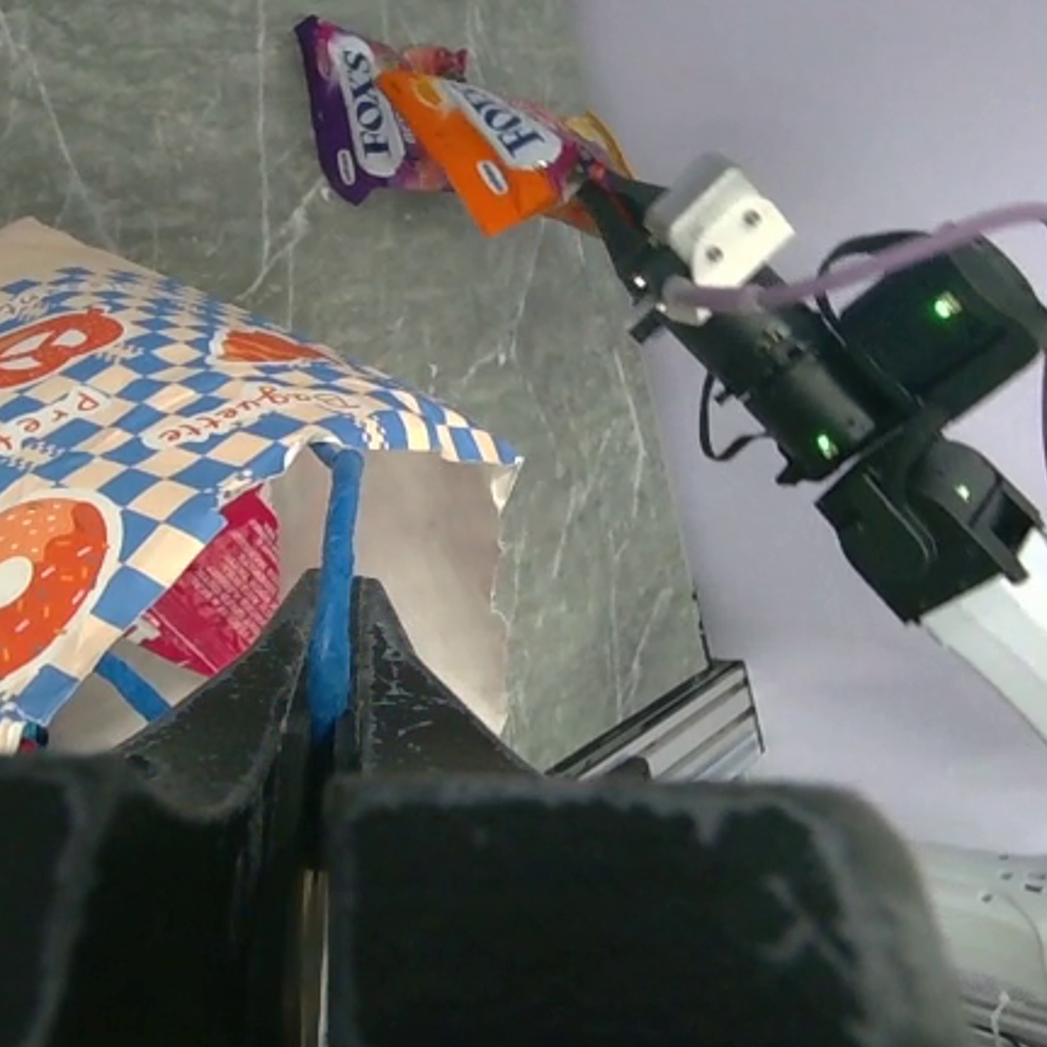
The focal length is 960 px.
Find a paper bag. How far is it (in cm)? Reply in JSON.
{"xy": [25, 465], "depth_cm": 23.3}
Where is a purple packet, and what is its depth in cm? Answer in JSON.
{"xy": [365, 142], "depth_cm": 63.6}
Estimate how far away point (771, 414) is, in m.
0.467
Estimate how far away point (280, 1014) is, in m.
0.077
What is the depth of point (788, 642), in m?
0.894
